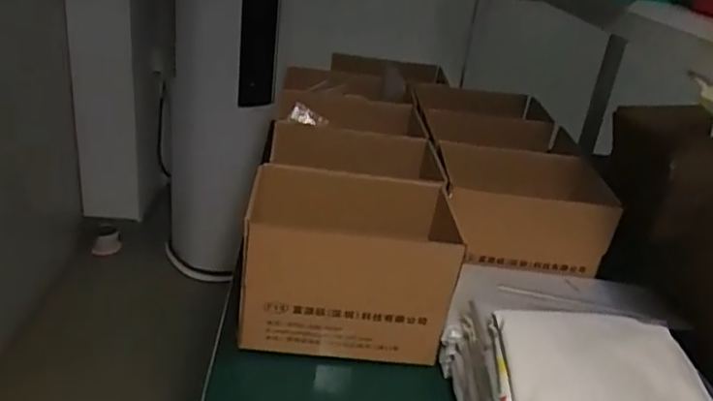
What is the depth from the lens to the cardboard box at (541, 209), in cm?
100.3
